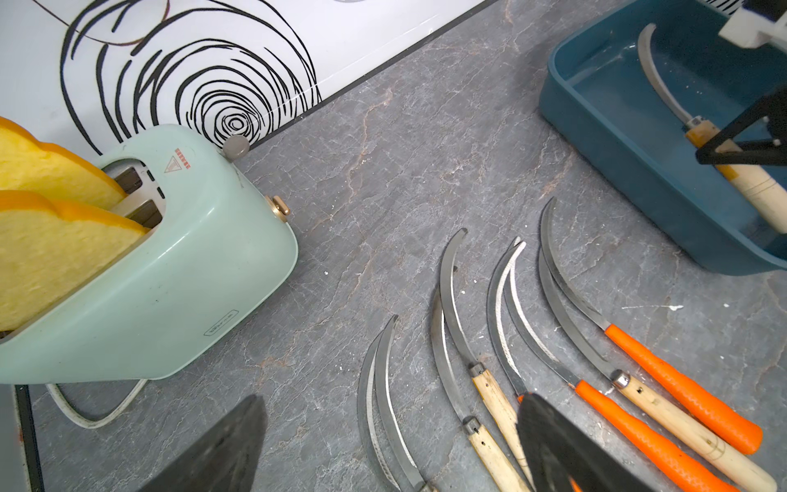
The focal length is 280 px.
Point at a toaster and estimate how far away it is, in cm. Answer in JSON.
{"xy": [170, 277], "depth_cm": 21.9}
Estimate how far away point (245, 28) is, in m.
0.36
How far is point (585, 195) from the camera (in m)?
0.37
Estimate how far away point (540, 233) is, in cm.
35.9
